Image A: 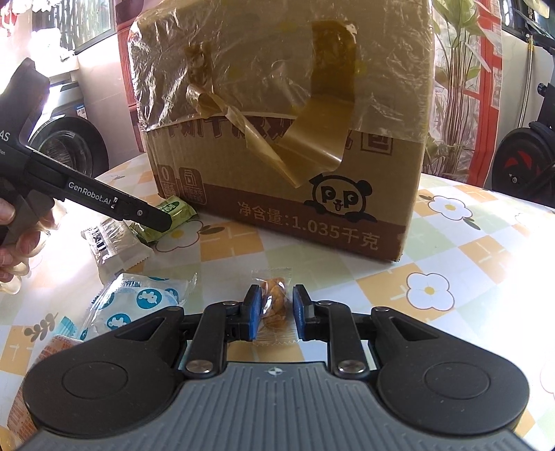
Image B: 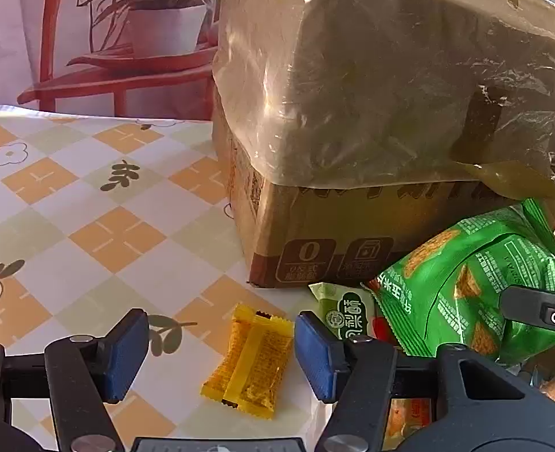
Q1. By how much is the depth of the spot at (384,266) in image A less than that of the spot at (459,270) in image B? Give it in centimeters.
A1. 3.9 cm

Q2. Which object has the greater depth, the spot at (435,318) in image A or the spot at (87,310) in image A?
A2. the spot at (87,310) in image A

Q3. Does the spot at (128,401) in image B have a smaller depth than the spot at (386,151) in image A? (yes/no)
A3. no

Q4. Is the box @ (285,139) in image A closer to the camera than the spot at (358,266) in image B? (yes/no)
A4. yes

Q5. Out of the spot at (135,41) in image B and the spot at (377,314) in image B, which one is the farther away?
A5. the spot at (135,41) in image B

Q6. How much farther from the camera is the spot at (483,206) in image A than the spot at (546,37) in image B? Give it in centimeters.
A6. 4.7 cm

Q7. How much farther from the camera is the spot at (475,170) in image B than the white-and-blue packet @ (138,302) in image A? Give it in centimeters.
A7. 11.1 cm

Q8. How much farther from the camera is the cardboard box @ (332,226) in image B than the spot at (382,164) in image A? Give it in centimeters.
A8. 12.2 cm

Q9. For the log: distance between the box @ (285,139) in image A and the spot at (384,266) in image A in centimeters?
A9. 13.1 cm

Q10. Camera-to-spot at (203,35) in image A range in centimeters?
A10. 15.4 cm

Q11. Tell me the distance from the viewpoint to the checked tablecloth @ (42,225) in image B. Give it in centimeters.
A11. 30.7 cm

